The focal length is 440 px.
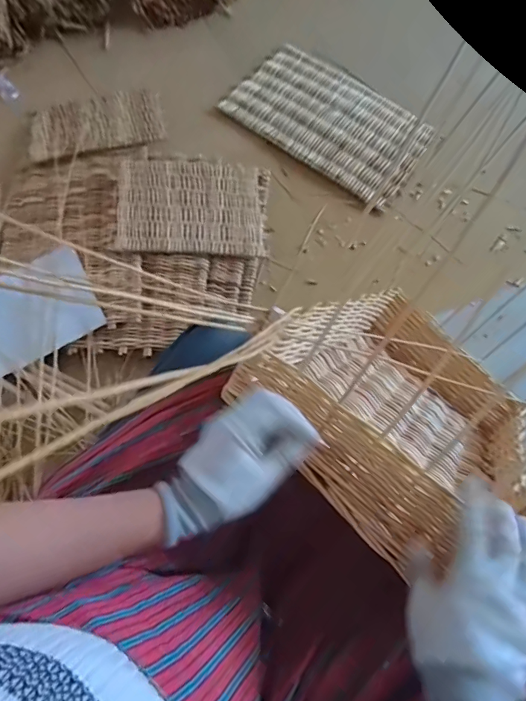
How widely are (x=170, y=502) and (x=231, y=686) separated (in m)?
0.153

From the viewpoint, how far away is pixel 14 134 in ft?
4.192

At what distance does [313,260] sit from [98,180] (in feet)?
1.783

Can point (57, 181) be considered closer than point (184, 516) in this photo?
No

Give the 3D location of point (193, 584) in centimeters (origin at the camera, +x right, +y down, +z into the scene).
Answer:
(-7.0, 23.4, 43.8)

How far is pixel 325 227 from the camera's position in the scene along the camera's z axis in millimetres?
1069

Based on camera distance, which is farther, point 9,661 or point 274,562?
point 274,562

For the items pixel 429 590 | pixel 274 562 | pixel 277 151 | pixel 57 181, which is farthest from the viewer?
pixel 277 151

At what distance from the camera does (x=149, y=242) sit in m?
0.948

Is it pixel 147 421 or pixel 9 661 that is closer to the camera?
pixel 9 661

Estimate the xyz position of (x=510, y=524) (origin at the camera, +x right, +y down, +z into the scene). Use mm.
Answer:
(218, 153, 386)

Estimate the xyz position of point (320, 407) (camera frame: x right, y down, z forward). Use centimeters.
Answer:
(6.2, 6.1, 47.1)

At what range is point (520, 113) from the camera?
1036 mm

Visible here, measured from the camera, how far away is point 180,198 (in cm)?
99.9

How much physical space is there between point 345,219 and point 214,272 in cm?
36.2

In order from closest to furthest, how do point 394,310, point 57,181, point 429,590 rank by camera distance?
point 429,590 < point 394,310 < point 57,181

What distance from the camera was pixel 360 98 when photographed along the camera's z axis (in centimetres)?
117.5

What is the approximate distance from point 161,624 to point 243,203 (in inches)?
34.20

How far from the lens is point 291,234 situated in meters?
1.055

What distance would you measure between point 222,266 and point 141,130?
0.453 m

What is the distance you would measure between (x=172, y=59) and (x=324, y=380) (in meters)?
1.205

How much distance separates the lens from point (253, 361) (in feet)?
1.651

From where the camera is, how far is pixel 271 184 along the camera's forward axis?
1100 mm
